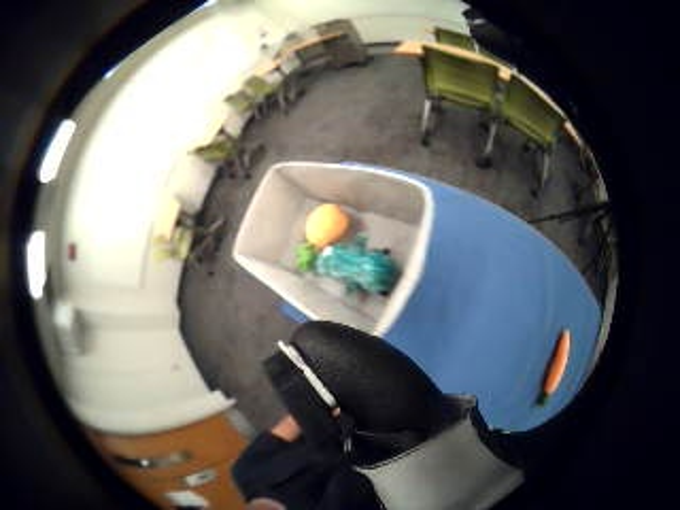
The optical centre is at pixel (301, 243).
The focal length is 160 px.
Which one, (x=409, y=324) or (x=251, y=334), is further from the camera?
(x=251, y=334)

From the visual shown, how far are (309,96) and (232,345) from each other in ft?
11.461

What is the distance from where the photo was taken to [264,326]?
55.75 inches

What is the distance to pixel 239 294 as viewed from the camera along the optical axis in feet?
5.621

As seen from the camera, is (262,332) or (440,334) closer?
(440,334)

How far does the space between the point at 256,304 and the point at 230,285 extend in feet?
1.651

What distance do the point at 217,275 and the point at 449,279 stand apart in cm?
230.9

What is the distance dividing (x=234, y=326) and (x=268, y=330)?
54.6 centimetres

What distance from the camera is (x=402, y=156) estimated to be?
1.039m

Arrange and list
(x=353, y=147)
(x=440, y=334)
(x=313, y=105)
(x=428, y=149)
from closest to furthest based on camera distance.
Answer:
(x=440, y=334), (x=428, y=149), (x=353, y=147), (x=313, y=105)

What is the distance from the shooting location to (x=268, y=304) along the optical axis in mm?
1446

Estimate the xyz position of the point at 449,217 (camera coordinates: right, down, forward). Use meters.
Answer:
(0.315, -0.057, 0.276)

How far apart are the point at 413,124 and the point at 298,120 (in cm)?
145.6

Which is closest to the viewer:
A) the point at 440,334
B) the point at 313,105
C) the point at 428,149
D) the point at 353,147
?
the point at 440,334

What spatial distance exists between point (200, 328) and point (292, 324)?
178.4cm

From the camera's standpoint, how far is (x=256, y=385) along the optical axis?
1310mm

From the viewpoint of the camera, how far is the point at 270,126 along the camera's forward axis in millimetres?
2222

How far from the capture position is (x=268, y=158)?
1.982 metres

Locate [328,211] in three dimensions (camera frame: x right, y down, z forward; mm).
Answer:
(53, -68, 334)

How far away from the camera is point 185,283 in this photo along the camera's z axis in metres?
2.594

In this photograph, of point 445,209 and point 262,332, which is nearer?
point 445,209

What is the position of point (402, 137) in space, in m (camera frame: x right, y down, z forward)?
(0.817, -0.880, 1.060)

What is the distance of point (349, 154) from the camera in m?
1.313
